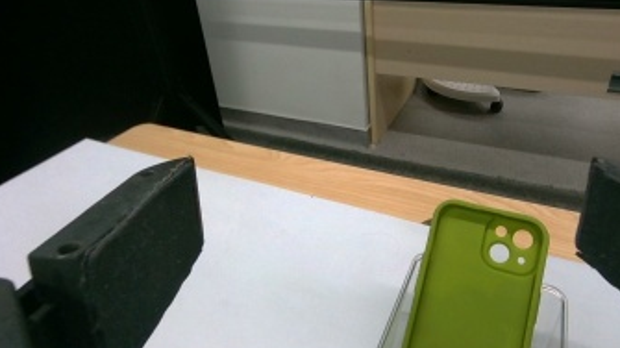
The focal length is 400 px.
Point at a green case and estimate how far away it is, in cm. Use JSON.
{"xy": [474, 308], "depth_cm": 26.4}
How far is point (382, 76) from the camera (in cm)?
165.5
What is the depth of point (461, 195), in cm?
48.4
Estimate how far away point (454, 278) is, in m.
0.274
